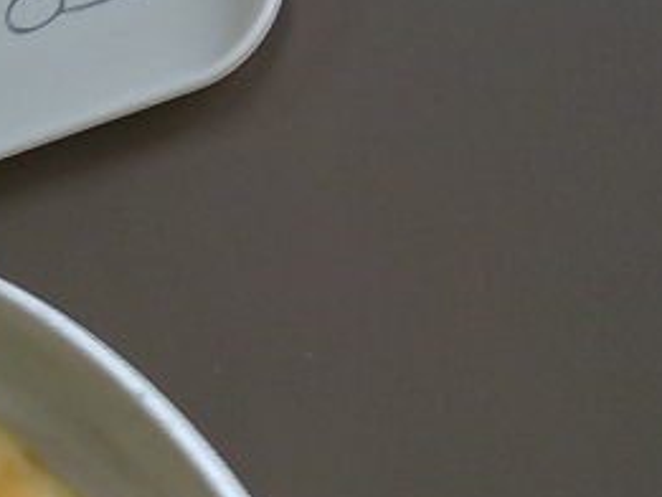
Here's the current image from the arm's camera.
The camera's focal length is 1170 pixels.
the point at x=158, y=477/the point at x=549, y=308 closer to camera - The point at x=158, y=477.
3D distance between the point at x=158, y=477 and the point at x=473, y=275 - 6 inches.
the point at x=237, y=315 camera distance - 13 inches.
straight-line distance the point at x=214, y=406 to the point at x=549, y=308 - 4 inches.
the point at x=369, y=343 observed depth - 12 inches.
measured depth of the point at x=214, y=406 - 13 inches.
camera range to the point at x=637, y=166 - 12 inches.
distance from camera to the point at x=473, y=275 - 12 inches.
